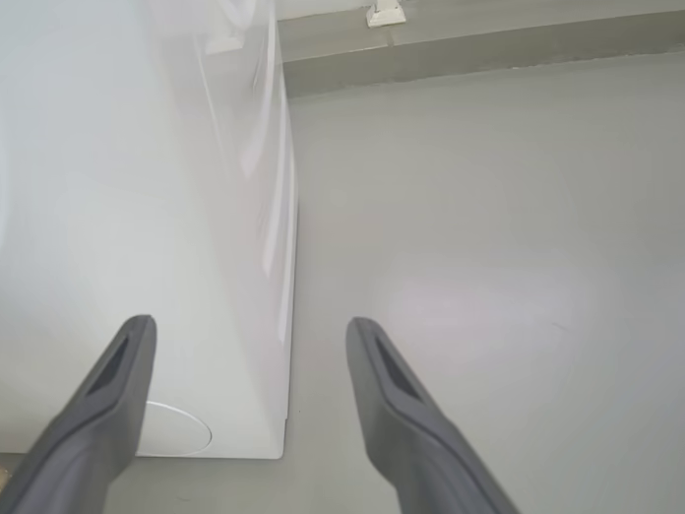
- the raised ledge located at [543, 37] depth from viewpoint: 99 cm
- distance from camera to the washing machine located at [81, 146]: 20 cm
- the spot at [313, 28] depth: 111 cm
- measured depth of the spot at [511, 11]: 105 cm
